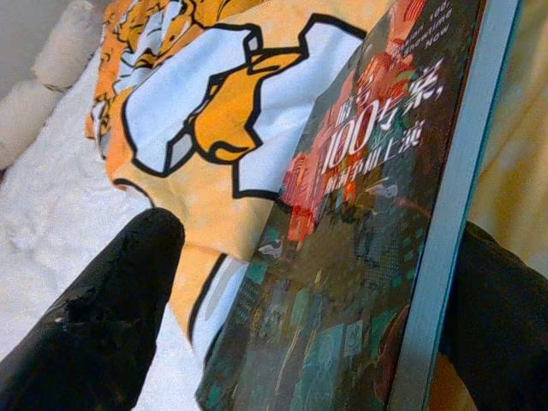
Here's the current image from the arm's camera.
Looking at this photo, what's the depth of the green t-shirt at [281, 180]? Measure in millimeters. not found
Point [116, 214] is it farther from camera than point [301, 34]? yes
